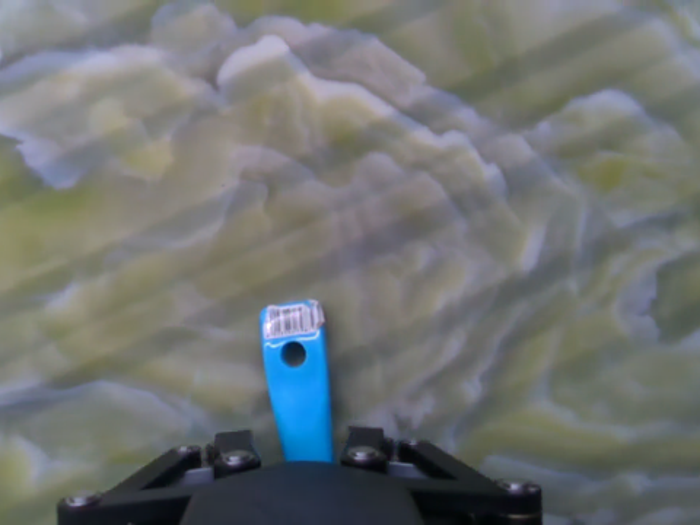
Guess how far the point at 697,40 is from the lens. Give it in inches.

The point at 697,40 sits about 10.4in away.

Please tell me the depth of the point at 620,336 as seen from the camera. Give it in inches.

The depth is 10.6in.

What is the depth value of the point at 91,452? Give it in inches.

10.1in.

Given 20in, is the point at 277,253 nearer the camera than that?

yes

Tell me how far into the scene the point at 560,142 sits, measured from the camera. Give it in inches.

10.4in.

